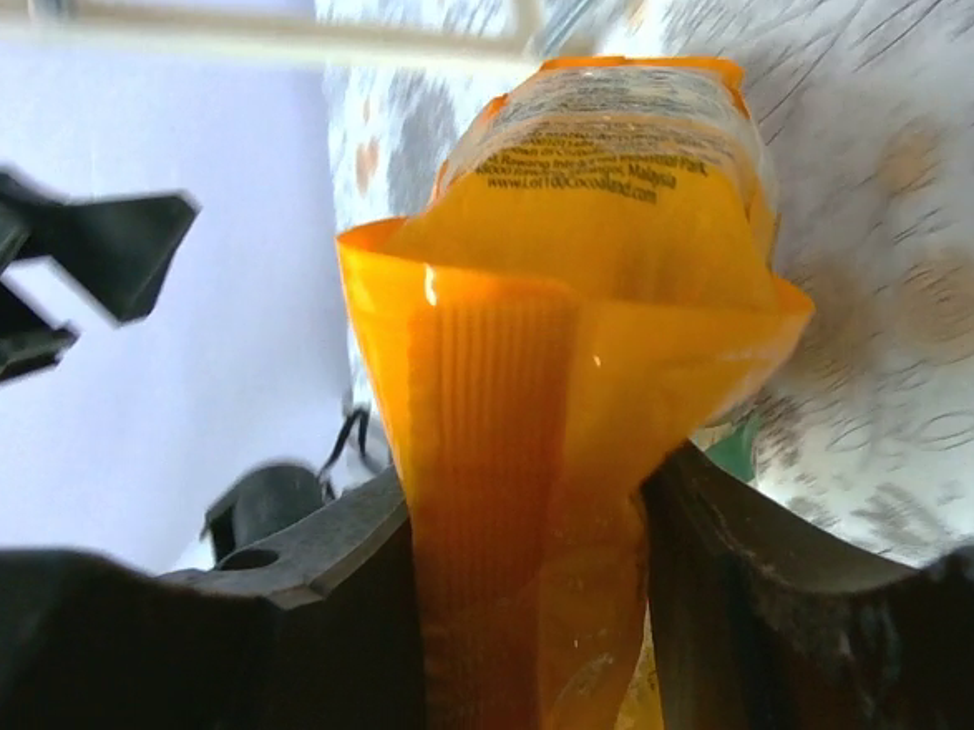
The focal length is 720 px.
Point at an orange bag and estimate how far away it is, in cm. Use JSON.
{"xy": [574, 311], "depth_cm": 8.3}
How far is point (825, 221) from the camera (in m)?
0.203
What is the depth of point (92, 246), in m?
0.328
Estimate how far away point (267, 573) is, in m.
0.069
